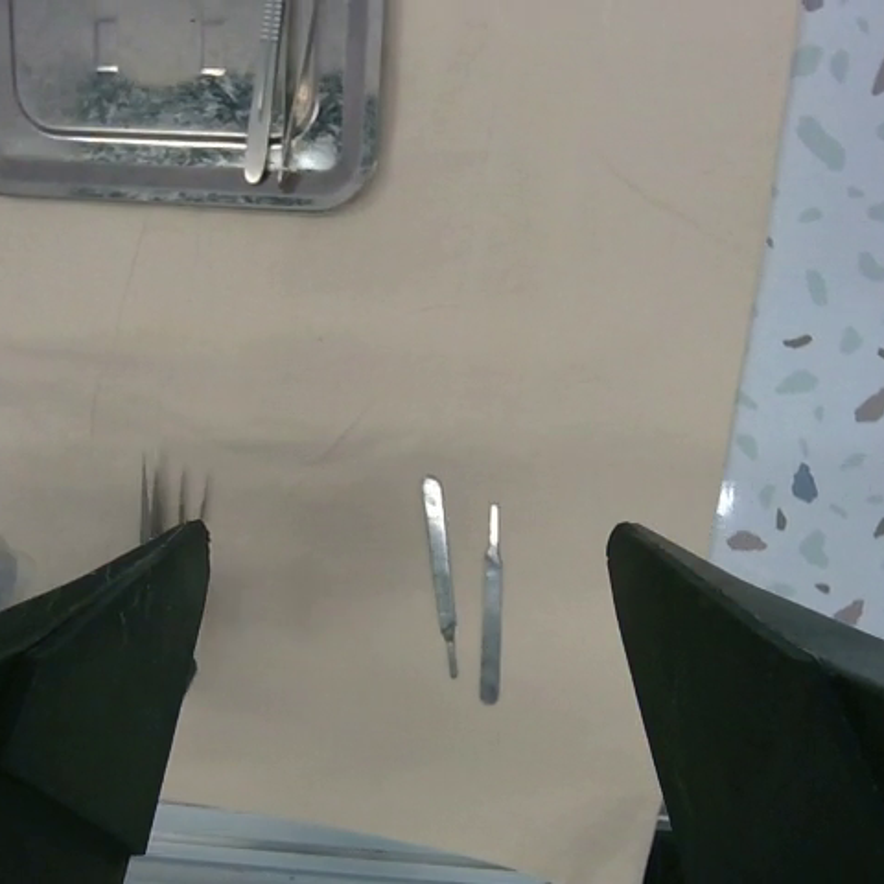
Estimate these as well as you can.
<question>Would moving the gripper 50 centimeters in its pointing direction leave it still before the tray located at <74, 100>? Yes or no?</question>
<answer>No</answer>
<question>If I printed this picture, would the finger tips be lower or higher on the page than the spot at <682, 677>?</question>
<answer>Higher</answer>
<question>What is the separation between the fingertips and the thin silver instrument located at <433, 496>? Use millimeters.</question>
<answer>266 millimeters</answer>
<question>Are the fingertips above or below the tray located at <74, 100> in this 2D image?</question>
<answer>Below</answer>
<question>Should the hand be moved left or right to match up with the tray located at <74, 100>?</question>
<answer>Left</answer>
